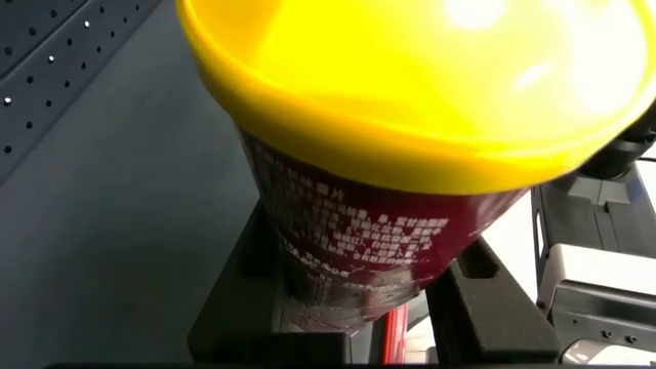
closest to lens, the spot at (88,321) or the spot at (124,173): The spot at (88,321).
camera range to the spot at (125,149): 26.2 cm.
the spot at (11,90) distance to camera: 24.3 cm.
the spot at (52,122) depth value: 27.3 cm.
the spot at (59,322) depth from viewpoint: 19.8 cm.
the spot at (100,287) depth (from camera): 20.9 cm.
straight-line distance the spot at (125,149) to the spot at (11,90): 8.5 cm.
